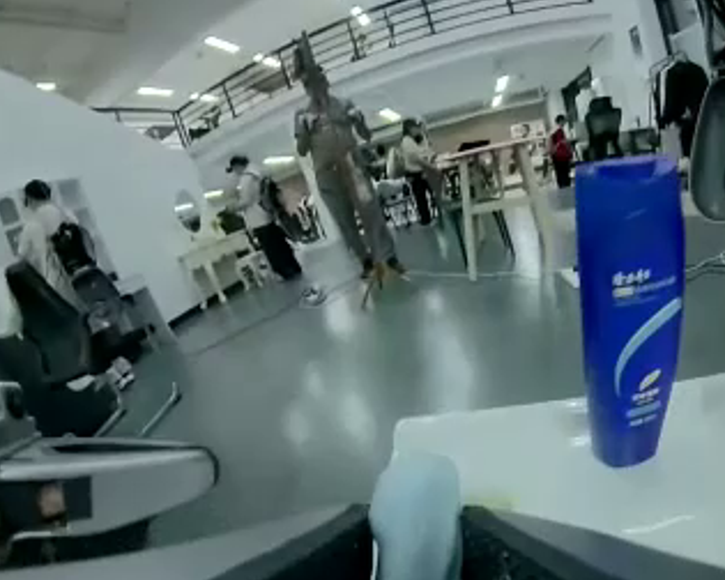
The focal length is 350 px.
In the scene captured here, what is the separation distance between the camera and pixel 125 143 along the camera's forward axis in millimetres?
3761

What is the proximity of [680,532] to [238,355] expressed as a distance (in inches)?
95.19

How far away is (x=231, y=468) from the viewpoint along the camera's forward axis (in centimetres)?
115.1

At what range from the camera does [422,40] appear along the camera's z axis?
476.7cm

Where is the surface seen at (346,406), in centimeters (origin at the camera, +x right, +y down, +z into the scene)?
(-6.8, 43.9, 127.2)

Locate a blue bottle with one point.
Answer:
[624, 307]

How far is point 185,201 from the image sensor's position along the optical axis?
15.088 feet

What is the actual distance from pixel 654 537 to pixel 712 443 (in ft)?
0.271

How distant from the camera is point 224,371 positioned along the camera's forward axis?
209.1 cm

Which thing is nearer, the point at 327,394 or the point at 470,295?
the point at 327,394

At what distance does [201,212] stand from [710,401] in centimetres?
544.6

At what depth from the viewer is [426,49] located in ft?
15.691

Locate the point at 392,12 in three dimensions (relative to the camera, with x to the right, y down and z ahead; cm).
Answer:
(34.2, -455.1, 498.8)

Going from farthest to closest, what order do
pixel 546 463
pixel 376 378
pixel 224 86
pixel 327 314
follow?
pixel 224 86, pixel 327 314, pixel 376 378, pixel 546 463

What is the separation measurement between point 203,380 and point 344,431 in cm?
132.1

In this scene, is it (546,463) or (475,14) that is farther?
(475,14)

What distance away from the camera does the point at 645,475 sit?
0.151 meters

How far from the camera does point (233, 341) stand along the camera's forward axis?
262.3 cm
